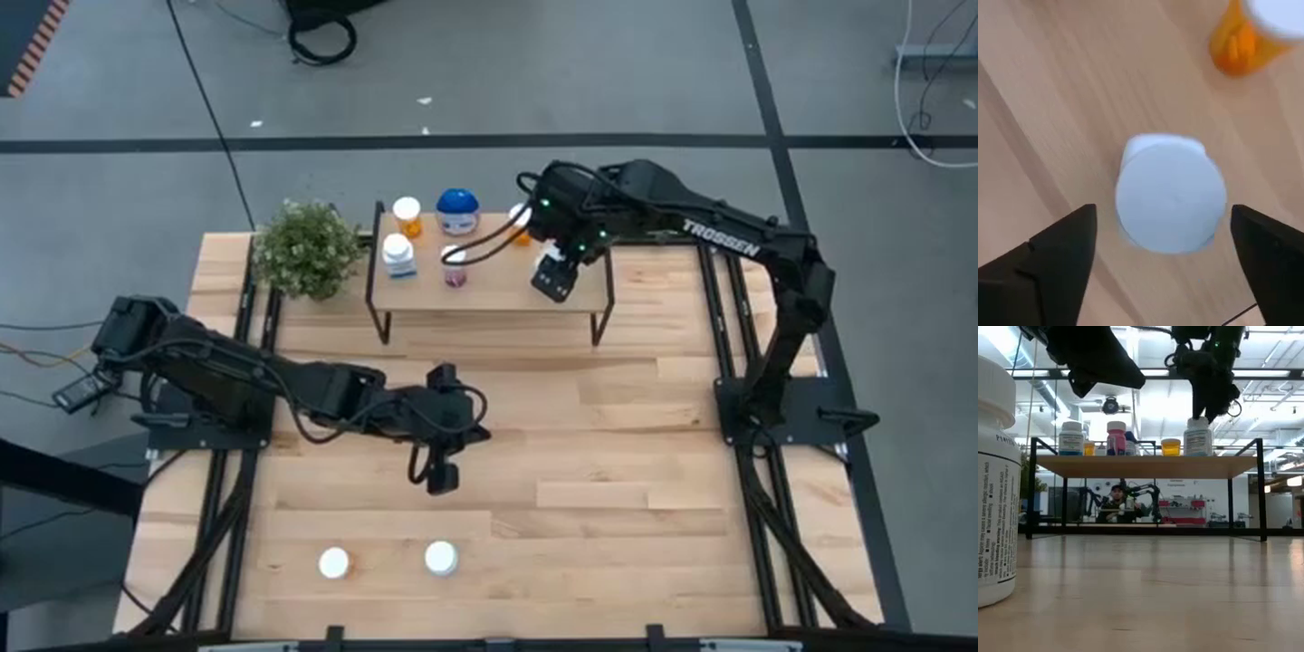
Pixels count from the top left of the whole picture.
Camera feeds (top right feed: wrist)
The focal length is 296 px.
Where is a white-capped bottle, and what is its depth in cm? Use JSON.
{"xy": [1169, 192], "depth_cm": 9.9}
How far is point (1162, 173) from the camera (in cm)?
9.8
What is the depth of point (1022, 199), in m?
0.33
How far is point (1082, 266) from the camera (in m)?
0.09
